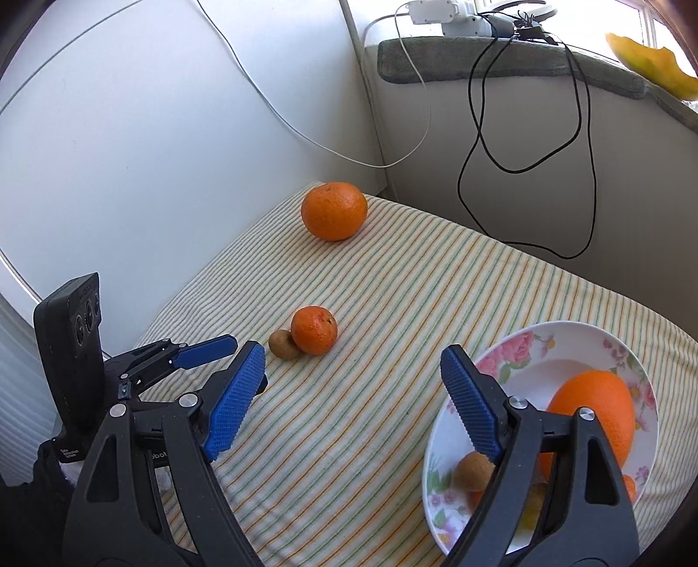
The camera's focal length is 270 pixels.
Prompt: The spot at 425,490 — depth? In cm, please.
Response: It's about 10.3 centimetres away.

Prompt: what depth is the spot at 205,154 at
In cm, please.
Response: About 27.7 centimetres from the camera.

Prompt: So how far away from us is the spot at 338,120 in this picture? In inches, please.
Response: The depth is 15.8 inches.

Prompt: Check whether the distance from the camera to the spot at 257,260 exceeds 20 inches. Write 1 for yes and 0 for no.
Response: 0

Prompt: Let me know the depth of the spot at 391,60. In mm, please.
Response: About 323 millimetres from the camera.

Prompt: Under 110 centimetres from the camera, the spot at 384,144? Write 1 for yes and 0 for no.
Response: 1

